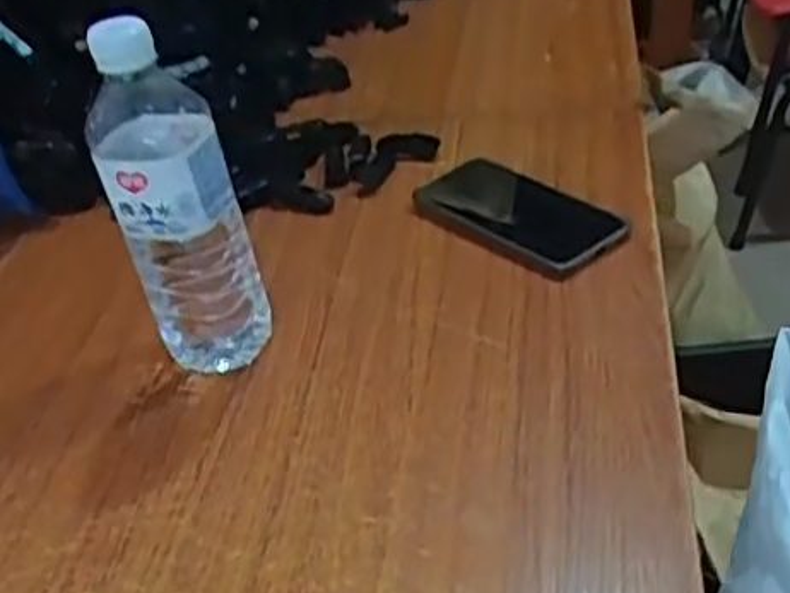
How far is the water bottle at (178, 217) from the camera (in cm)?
59.5
